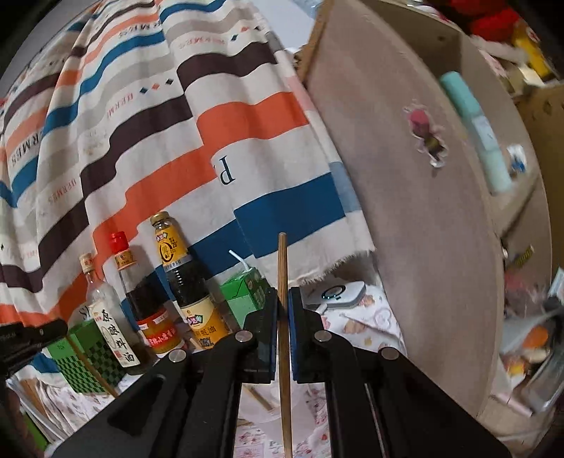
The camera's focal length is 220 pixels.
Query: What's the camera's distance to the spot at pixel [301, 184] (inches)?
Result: 11 inches or so.
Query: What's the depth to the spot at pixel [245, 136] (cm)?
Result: Estimated at 25 centimeters.
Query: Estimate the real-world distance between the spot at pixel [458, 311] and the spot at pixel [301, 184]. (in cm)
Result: Close to 24 centimeters.
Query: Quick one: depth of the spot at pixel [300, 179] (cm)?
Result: Roughly 28 centimeters from the viewpoint.
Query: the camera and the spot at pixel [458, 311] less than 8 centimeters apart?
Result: No
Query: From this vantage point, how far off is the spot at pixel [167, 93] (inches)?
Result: The depth is 12 inches.
